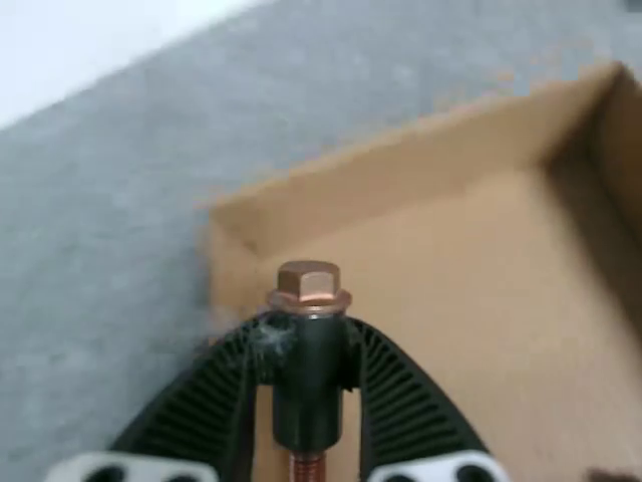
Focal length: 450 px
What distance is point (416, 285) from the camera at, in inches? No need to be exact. ~7 inches.
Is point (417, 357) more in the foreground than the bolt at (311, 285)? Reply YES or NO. NO.
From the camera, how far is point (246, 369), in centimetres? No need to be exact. ~10 centimetres.
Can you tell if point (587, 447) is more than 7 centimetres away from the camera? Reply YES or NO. YES.
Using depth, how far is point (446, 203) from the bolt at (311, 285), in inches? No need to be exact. ~4 inches.
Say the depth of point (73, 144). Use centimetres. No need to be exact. ~29 centimetres.
